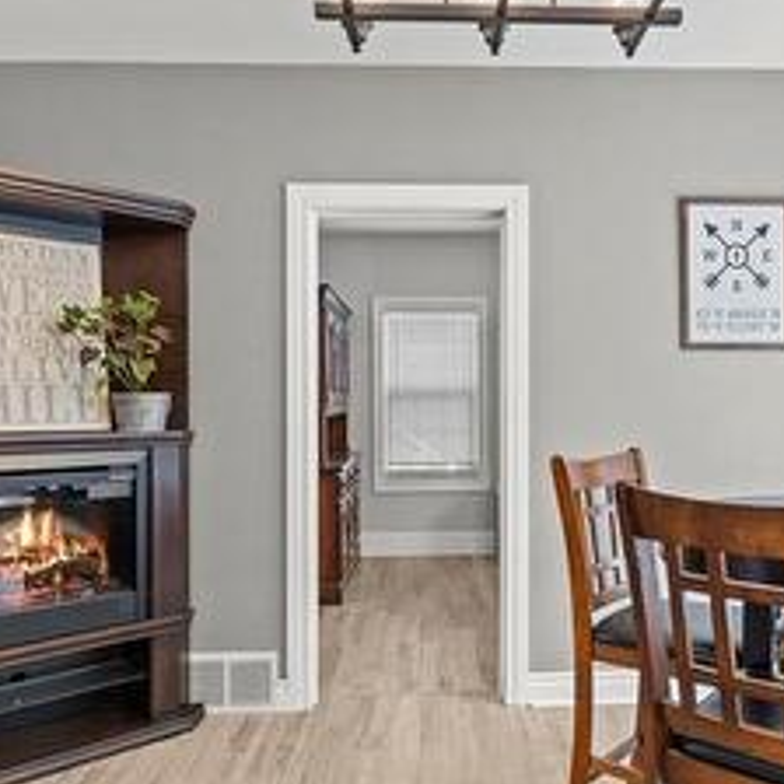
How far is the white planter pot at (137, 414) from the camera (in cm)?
292.4
